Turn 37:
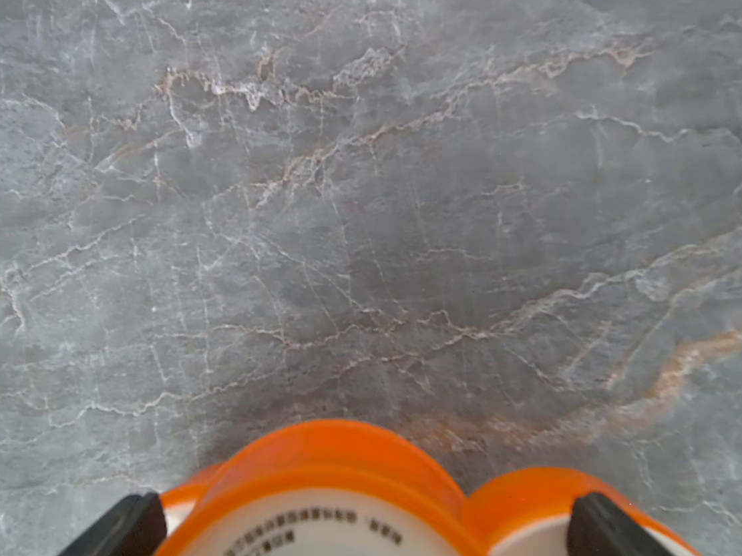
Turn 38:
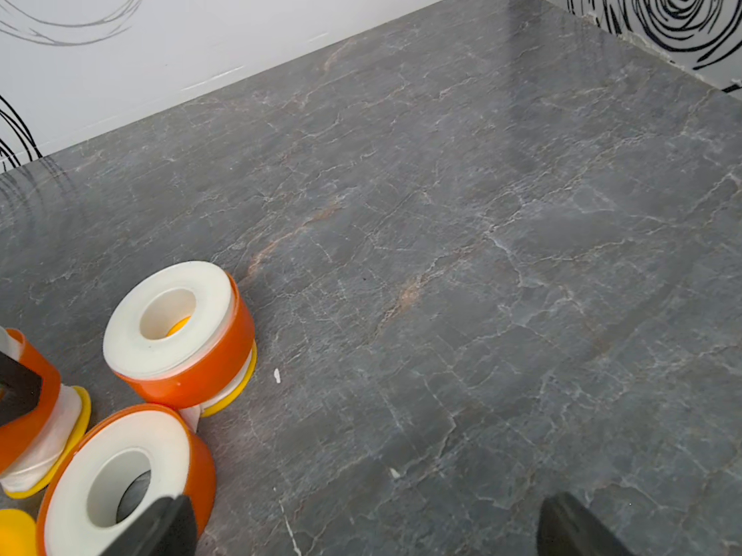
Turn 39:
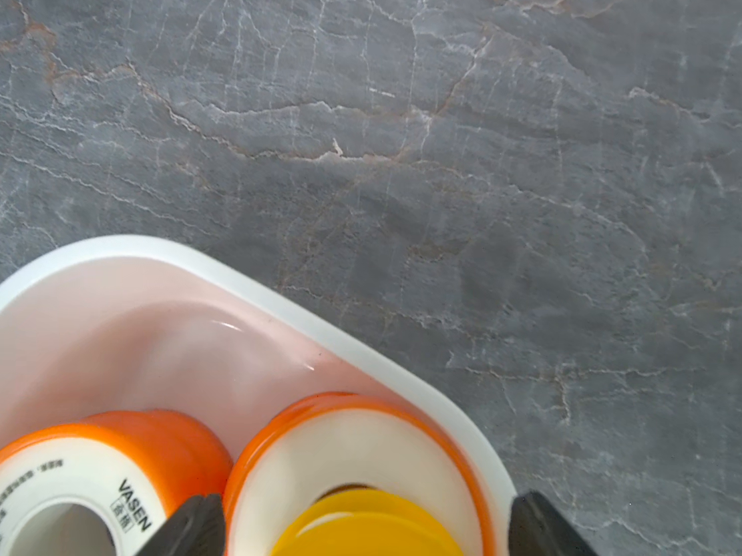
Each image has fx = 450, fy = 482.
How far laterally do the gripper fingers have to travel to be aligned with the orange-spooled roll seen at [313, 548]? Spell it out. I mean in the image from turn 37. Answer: left: one centimetre
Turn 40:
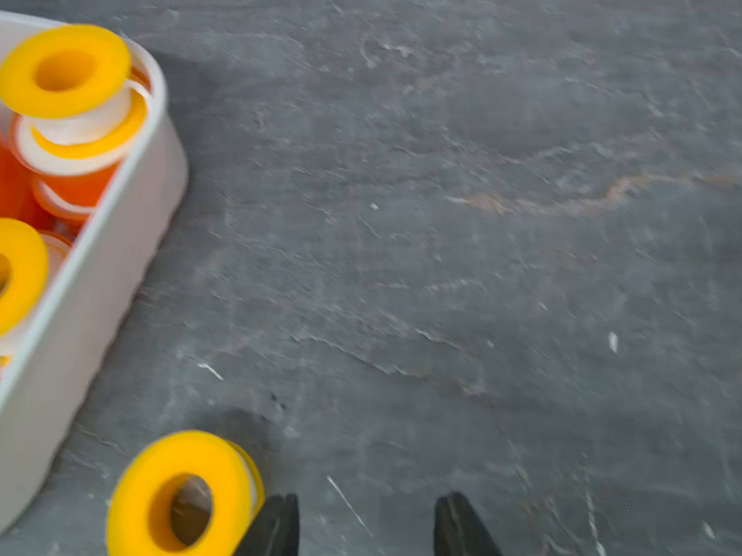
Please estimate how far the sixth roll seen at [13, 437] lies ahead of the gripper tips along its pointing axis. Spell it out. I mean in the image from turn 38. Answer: nine centimetres
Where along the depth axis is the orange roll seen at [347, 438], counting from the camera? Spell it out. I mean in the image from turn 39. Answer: twelve centimetres
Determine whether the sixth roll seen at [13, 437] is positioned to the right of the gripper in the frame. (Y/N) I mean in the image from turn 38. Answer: N
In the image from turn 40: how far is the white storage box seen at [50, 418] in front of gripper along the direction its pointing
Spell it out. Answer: eight centimetres
